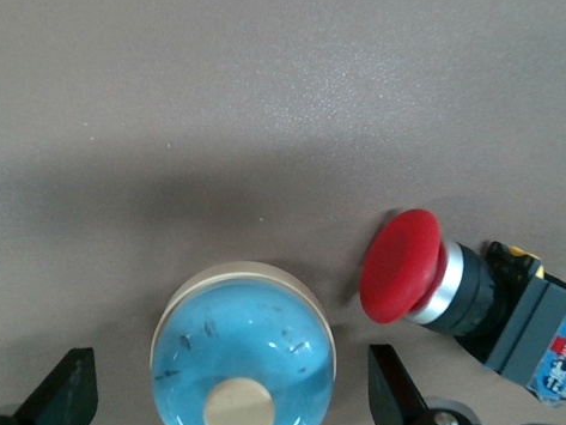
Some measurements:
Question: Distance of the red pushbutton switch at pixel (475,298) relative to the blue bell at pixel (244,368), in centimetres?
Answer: about 7.1 centimeters

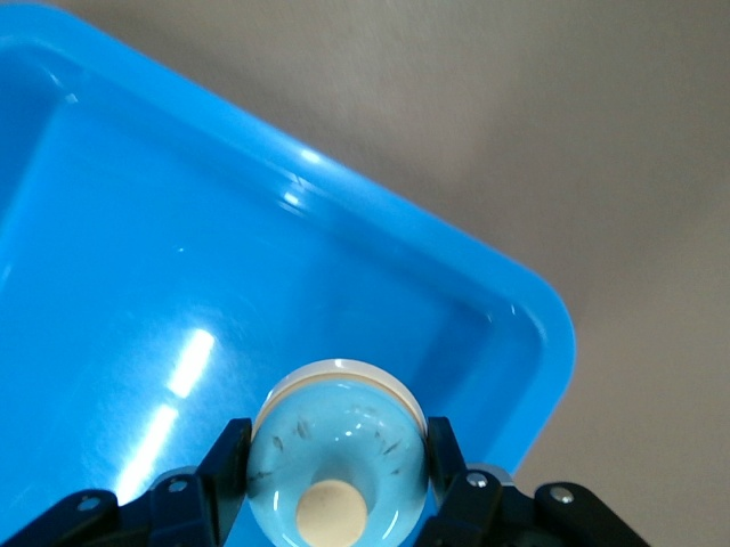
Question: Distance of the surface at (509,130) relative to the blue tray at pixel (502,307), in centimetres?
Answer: about 7.8 centimeters

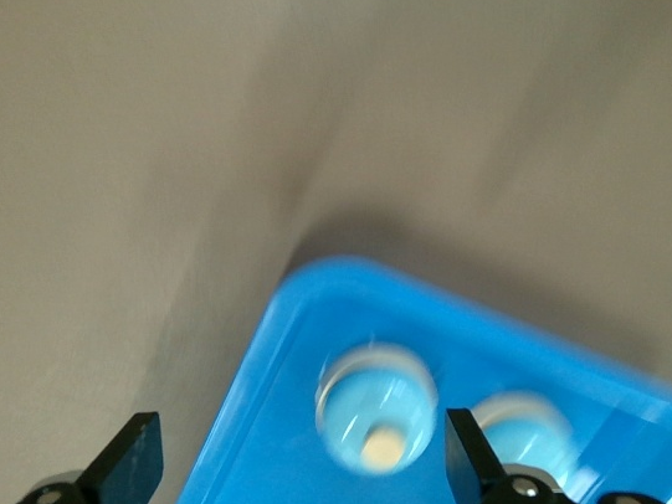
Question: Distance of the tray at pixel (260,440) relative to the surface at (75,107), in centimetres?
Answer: about 19.9 centimeters

